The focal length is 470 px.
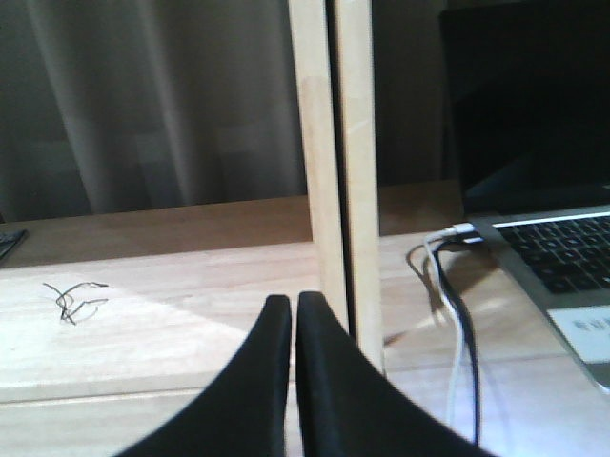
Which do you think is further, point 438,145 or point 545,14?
point 438,145

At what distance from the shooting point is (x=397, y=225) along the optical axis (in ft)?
1.70

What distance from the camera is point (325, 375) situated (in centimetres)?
8.0

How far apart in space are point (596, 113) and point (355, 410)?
0.54m

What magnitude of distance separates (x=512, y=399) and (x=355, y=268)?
0.17 m

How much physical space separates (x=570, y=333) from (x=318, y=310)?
29.5 centimetres

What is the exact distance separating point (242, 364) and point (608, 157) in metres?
0.53

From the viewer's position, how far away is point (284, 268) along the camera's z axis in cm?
45.5

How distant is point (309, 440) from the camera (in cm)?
8.2

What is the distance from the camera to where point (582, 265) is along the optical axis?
1.291ft

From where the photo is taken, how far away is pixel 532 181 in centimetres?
49.1

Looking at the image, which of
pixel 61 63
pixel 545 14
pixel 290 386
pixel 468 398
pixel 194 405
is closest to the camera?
pixel 194 405

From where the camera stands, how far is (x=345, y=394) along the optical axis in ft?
0.24

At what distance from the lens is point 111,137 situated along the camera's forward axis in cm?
66.7

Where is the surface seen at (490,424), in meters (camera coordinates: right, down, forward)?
(0.152, 0.167, 0.369)

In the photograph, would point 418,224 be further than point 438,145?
No

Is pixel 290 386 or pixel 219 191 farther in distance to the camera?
pixel 219 191

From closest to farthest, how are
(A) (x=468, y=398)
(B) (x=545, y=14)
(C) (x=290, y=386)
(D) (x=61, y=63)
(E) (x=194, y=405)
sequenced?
(E) (x=194, y=405)
(C) (x=290, y=386)
(A) (x=468, y=398)
(B) (x=545, y=14)
(D) (x=61, y=63)

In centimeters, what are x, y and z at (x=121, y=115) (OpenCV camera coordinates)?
(-23.8, -12.9, 65.5)

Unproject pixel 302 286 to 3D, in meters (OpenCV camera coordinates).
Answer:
(0.008, 0.070, 0.426)

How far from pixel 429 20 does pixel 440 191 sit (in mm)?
215

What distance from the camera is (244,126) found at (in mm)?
670

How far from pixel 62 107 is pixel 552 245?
0.61 meters
